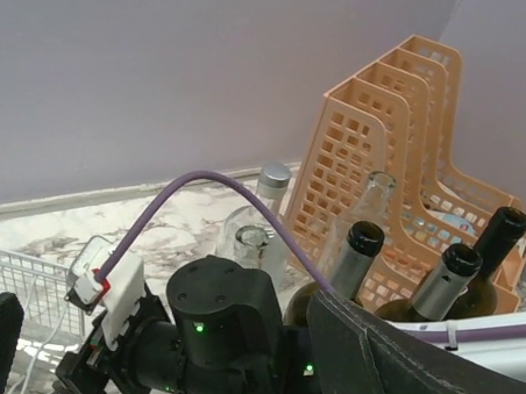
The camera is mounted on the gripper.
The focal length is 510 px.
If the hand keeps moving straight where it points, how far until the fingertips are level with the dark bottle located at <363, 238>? Around 17.5 cm
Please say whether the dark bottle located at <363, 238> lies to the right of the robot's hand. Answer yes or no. Yes
